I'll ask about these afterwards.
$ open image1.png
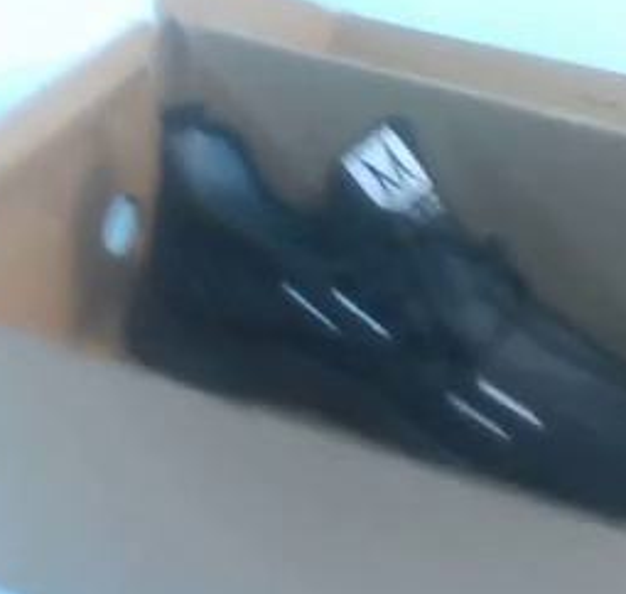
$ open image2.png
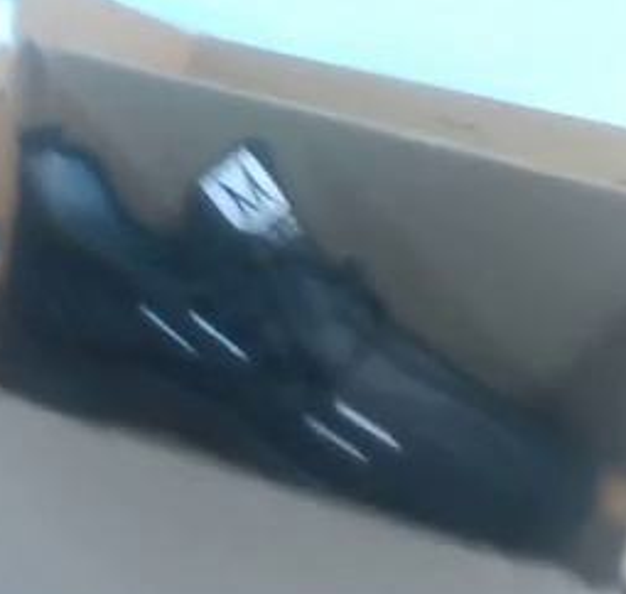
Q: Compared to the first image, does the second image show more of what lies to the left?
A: no
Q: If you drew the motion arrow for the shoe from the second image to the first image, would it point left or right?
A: right
